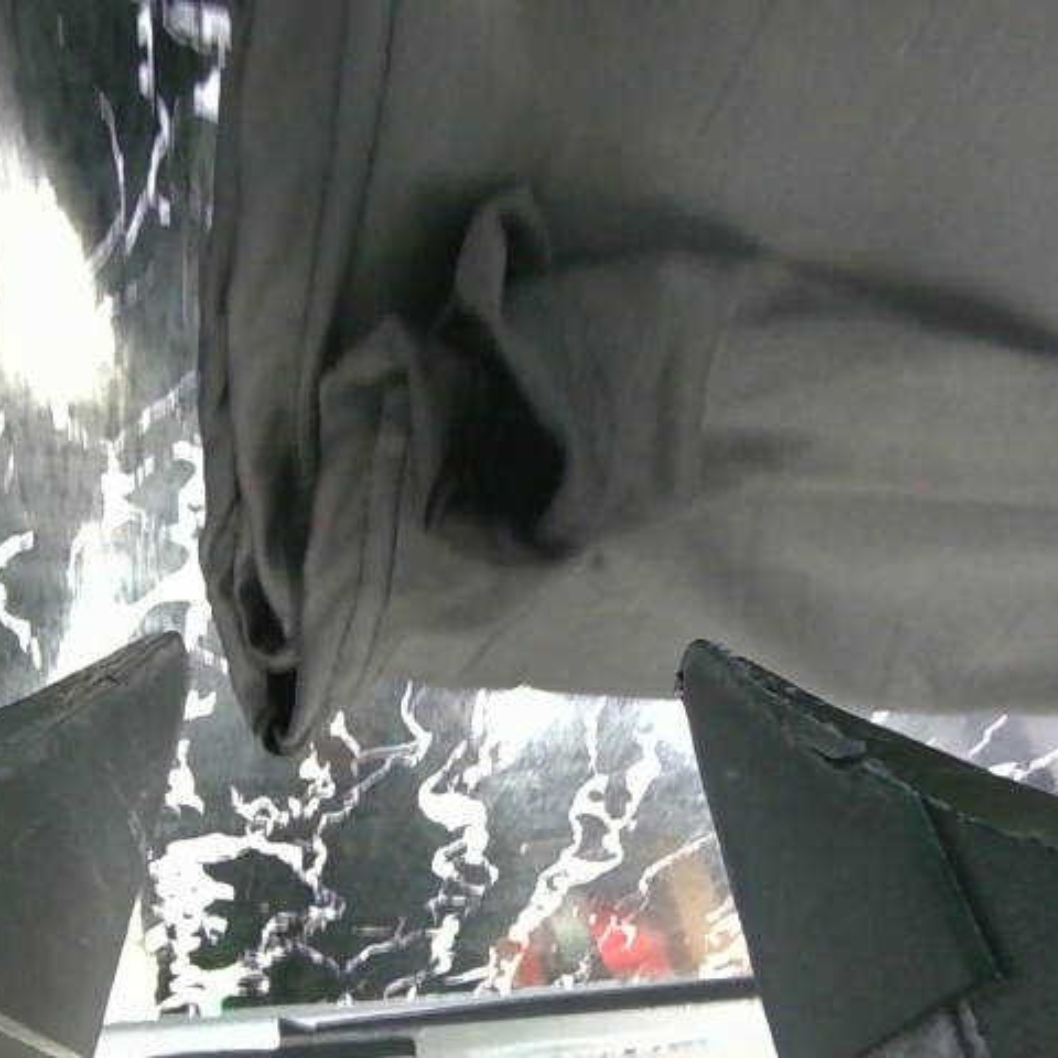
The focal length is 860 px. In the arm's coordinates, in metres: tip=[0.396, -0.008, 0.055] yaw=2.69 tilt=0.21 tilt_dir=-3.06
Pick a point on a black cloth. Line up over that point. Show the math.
Black cloth: at (638, 329)
Going straight down, the gripper lands at: (403, 489)
Error right in the image ~ 0.042 m
Error up in the image ~ 0.037 m
Image right, in the arm's axes = (cos(yaw), sin(yaw)) = (cos(2.69), sin(2.69)) = (-0.900, 0.436)
Image up, in the arm's axes = (-sin(yaw), cos(yaw)) = (-0.436, -0.900)
Move = error right * image right + error up * image up = 0.042 * (-0.900, 0.436) + 0.037 * (-0.436, -0.900) = (-0.054, -0.015) m
Target = tip + move = (0.396, -0.008) + (-0.054, -0.015) = (0.342, -0.023) m
Length of the move = sqrt((-0.054)**2 + (-0.015)**2) = 0.056 m
Lined up already (within 0.02 m)? 0.056 >= 0.02, so no
